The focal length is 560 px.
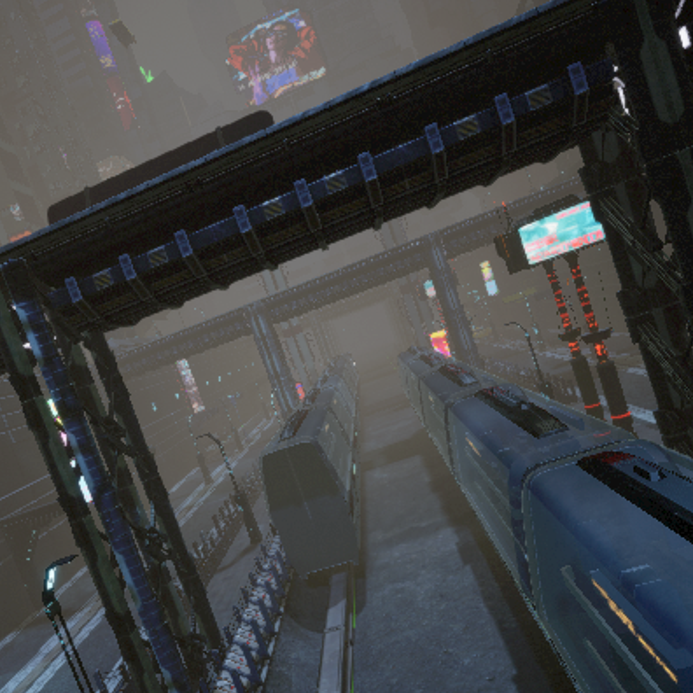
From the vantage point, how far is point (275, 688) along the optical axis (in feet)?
46.4

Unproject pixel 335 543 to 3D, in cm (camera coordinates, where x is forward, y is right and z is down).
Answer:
(1968, -47, 714)

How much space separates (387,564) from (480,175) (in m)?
14.9

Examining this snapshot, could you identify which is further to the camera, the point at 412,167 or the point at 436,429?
the point at 436,429

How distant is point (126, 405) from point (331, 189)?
7919 mm

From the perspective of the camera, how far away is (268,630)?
16.1 m

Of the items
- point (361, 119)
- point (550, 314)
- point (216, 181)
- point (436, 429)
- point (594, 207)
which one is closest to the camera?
point (361, 119)

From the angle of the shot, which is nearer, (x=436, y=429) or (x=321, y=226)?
(x=321, y=226)

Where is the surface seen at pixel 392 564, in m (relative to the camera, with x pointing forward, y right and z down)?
(21.29, 1.71, 8.47)

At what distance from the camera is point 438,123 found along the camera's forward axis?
38.8 ft

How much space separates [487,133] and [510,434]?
31.3ft

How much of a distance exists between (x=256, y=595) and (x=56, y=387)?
10.2m

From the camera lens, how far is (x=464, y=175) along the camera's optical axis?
1227 cm

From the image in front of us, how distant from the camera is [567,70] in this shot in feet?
37.2

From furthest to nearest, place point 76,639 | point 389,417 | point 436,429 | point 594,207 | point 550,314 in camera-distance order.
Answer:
point 550,314 → point 389,417 → point 436,429 → point 76,639 → point 594,207

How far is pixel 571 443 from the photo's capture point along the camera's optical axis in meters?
12.8

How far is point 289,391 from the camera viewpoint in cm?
4195

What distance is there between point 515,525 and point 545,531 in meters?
5.37

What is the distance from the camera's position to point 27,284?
1185cm

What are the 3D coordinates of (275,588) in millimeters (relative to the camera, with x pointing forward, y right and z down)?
(18776, -2529, 8549)

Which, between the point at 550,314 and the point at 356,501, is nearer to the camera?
the point at 356,501

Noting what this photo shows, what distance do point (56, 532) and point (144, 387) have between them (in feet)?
68.5

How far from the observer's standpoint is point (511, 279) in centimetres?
7517
